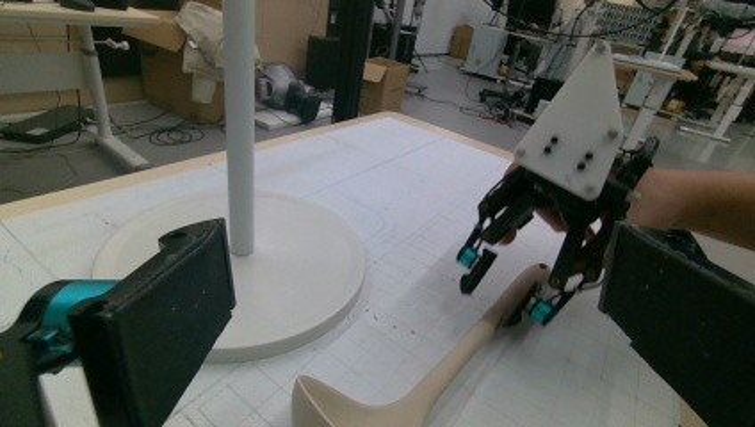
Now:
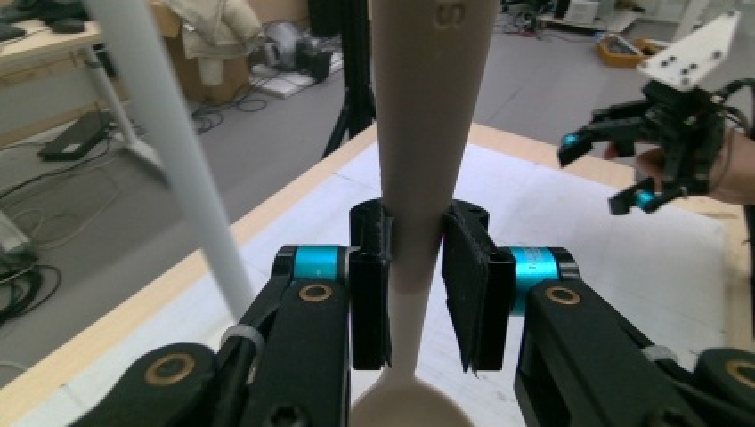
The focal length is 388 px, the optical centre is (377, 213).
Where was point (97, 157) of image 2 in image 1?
[62, 145]
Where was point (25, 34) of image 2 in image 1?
[32, 2]
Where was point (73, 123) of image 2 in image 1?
[46, 112]
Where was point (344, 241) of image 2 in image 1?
[323, 175]
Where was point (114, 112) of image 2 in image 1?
[97, 108]
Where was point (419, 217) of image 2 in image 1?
moved
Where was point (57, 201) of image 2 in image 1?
[4, 176]
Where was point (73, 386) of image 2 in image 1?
[7, 224]
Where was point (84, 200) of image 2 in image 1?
[36, 179]
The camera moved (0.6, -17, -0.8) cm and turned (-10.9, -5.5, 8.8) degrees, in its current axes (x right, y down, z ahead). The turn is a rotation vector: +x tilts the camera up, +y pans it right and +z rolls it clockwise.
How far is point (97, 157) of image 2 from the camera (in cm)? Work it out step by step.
In image 1: (62, 145)
Lens distortion: small
Corrected for the turn = (62, 145) rotated by (10.9, 5.5, -8.8) degrees = (97, 119)
Parallax in y = 119 - 157 = -38 px
Pixels from centre = 119 - 213 = -94 px
Depth = (focal length * move down - pixels from centre * move ahead) / parallax = (388 * (-17) - (-94) * (-0.8)) / (-38) = (-6596 - 75.2) / (-38) = -6671.2 / (-38) = 175.6 cm
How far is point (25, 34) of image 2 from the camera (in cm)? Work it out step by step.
In image 1: (32, 2)
Lens distortion: small
Corrected for the turn = (32, 2) rotated by (10.9, 5.5, -8.8) degrees = (27, -24)
Parallax in y = -24 - 34 = -58 px
Pixels from centre = -24 - 213 = -237 px
Depth = (focal length * move down - pixels from centre * move ahead) / parallax = (388 * (-17) - (-237) * (-0.8)) / (-58) = (-6596 - 189.6) / (-58) = -6785.6 / (-58) = 117.0 cm
